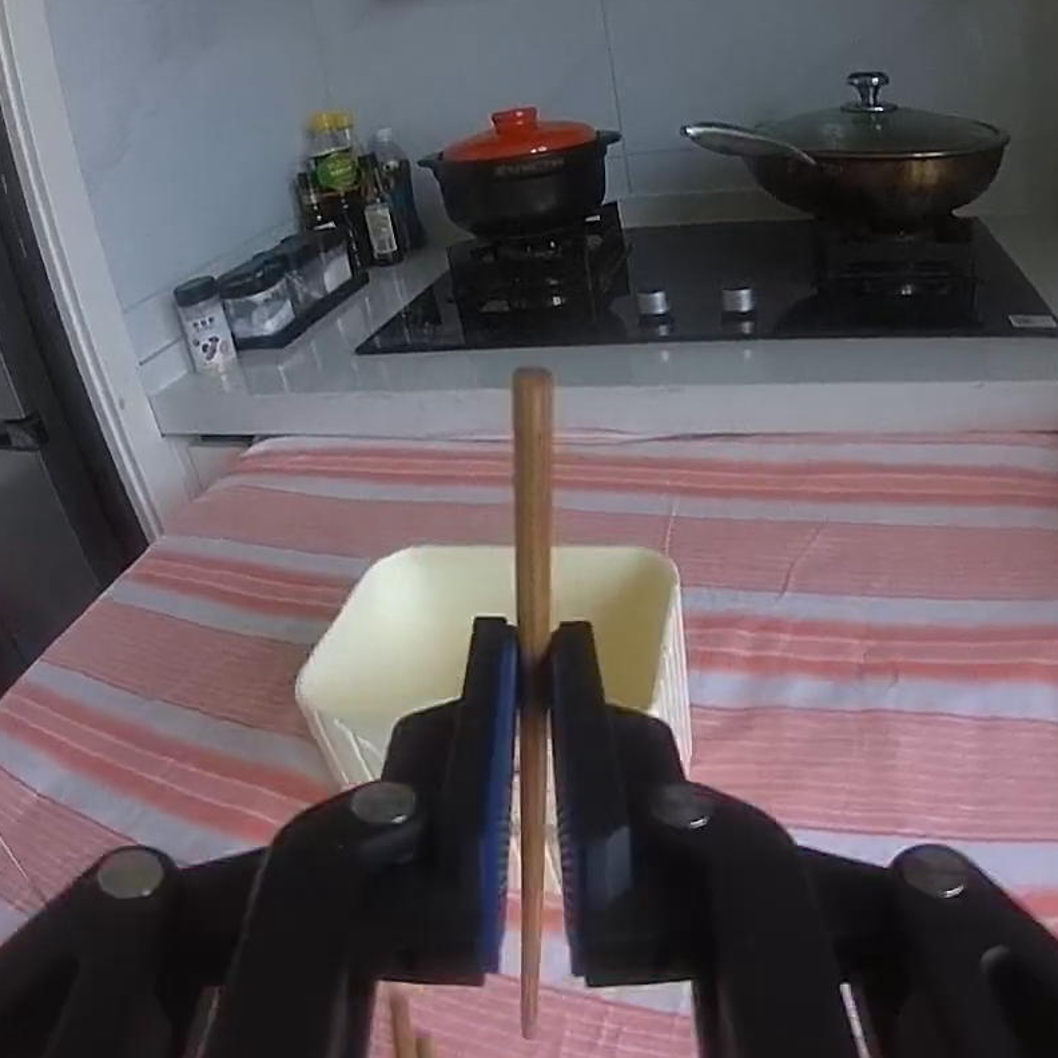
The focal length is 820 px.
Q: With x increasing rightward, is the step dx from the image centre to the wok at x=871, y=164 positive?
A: yes
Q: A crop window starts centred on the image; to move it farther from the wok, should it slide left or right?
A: left
